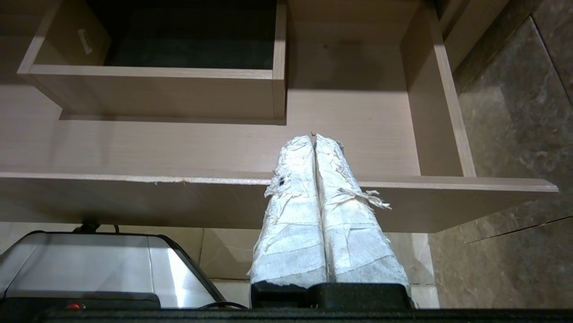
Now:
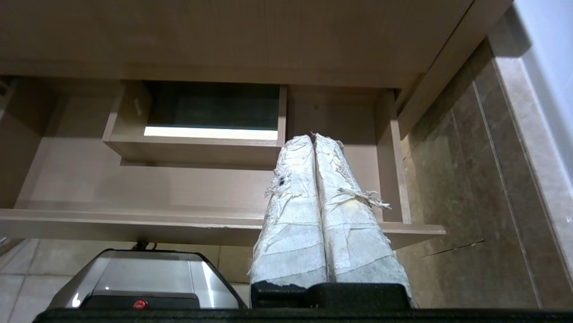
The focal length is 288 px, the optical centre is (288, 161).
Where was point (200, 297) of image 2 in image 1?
[162, 298]
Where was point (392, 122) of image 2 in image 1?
[436, 47]
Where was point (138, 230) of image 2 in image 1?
[63, 198]
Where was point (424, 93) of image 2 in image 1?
[486, 0]
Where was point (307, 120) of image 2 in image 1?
[313, 62]
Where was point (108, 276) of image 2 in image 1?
[31, 270]
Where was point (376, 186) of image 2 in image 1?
[410, 142]
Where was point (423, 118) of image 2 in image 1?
[475, 50]
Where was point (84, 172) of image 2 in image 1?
[10, 128]
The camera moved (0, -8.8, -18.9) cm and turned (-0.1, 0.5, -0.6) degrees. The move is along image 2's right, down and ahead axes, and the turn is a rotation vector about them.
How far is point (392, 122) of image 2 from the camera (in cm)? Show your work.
Same point in image 1: (436, 47)
Lens distortion: small
Without the rotation = (436, 47) rotated by (0.1, -0.5, 0.6) degrees = (434, 48)
Shift in y = 48 - 122 = -74 px
Pixels from centre = 48 - 161 = -113 px
Depth = (focal length * move down - pixels from centre * move ahead) / shift = (288 * (-8.8) - (-113) * (-18.9)) / (-74) = (-2534.4 - 2135.7) / (-74) = -4670.1 / (-74) = 63.1 cm
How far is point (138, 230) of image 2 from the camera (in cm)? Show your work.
Same point in image 1: (63, 198)
Lens distortion: small
Without the rotation = (63, 198) rotated by (0.1, -0.5, 0.6) degrees = (59, 195)
Shift in x = 59 - 138 = -79 px
Pixels from centre = 59 - 288 = -229 px
Depth = (focal length * move right - pixels from centre * move ahead) / shift = (288 * 0 - (-229) * (-18.9)) / (-79) = (0 - 4328.1) / (-79) = -4328.1 / (-79) = 54.8 cm
